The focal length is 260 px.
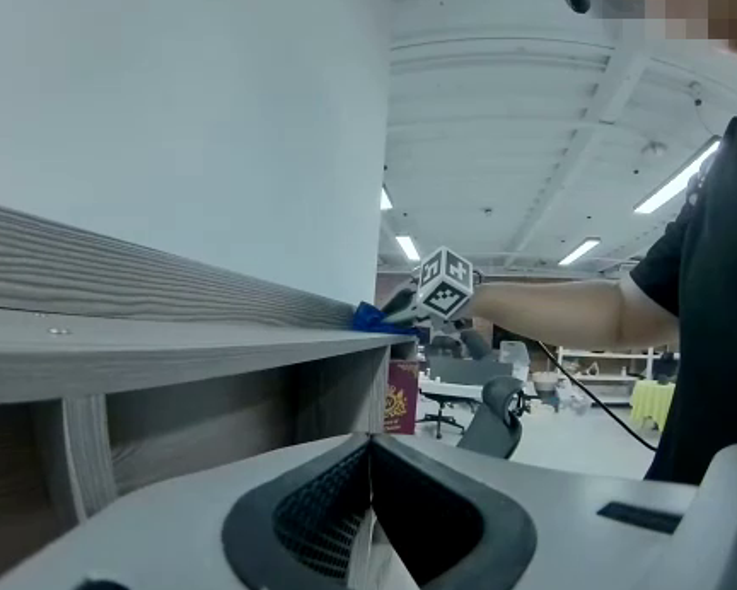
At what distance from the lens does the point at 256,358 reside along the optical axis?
3.96 inches

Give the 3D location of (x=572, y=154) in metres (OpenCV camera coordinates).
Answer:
(1.793, -1.267, 1.783)

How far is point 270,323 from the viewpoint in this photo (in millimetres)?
283

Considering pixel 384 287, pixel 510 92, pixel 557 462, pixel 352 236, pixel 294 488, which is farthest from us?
pixel 384 287

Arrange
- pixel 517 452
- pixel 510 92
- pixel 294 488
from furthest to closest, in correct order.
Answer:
pixel 517 452 → pixel 510 92 → pixel 294 488

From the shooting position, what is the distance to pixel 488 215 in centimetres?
333.6

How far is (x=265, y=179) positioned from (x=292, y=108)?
139 millimetres

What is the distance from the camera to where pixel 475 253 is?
4680mm

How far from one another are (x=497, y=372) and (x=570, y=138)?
2293 mm

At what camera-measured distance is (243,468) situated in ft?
0.241

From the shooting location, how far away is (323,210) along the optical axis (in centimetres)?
43.7

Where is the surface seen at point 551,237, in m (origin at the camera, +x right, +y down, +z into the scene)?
(2.942, -0.947, 3.610)

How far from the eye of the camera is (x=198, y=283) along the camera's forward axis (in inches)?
7.82

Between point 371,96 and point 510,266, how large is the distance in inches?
191.26

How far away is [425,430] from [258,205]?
346.9 cm

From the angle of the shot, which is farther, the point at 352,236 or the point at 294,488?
the point at 352,236

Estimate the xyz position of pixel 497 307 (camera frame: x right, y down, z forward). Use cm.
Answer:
(20.9, 2.0, 39.3)

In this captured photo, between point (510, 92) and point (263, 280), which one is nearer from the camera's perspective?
point (263, 280)

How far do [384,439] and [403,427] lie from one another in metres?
0.446

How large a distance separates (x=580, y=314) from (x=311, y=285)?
1.378 feet

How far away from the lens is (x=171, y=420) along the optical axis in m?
0.174

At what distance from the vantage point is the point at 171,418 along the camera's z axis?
0.174m

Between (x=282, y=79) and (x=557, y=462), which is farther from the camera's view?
(x=557, y=462)
